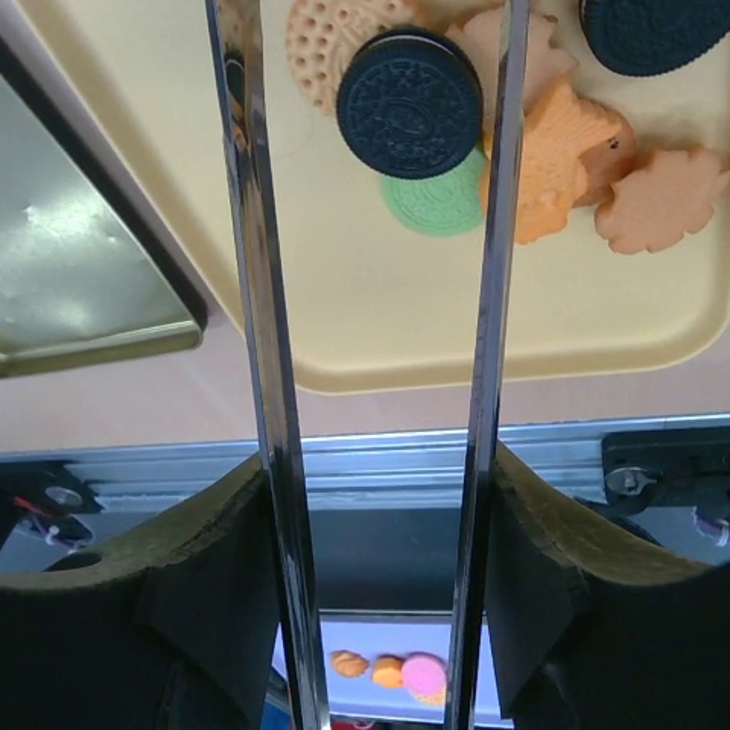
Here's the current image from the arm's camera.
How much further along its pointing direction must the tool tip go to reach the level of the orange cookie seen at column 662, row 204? Close to 0.094 m.
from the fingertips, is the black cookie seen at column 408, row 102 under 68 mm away no
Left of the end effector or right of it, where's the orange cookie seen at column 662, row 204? From what I can see, right.
